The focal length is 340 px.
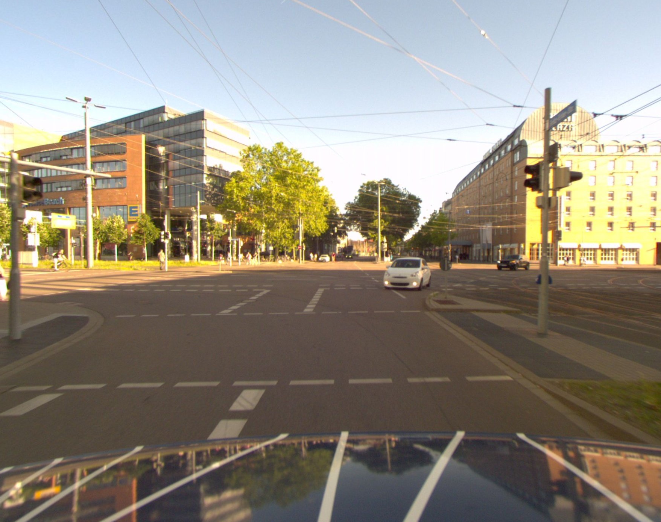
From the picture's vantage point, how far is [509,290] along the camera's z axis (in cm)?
1514

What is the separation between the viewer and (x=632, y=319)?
8.38 metres

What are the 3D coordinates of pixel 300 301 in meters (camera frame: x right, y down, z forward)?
(-1.03, 1.43, 12.00)

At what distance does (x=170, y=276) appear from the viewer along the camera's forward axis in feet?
77.8

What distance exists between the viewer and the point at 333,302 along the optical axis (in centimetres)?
1167

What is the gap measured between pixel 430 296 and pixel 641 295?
8398mm

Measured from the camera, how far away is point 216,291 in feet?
50.9

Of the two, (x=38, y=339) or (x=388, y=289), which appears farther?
(x=388, y=289)

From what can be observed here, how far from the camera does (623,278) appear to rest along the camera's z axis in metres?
21.3

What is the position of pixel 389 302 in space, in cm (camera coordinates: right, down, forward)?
(195, 136, 1106)

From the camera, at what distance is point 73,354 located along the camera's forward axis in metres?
6.40

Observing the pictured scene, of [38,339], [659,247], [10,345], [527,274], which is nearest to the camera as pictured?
[10,345]

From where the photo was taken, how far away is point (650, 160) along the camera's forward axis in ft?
194

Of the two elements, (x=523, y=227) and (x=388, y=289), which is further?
(x=523, y=227)

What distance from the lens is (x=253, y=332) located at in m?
7.61

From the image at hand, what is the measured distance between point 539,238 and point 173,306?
6494 centimetres

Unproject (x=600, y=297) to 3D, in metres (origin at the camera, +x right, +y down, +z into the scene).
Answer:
(10.42, 1.38, 12.70)

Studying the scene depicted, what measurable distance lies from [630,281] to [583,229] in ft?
163

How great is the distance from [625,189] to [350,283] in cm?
6711

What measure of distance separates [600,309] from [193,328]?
1142cm

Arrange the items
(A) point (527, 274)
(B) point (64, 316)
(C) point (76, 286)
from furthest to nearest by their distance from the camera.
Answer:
1. (A) point (527, 274)
2. (C) point (76, 286)
3. (B) point (64, 316)

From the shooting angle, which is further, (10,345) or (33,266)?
(33,266)

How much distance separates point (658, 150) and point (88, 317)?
8444 cm
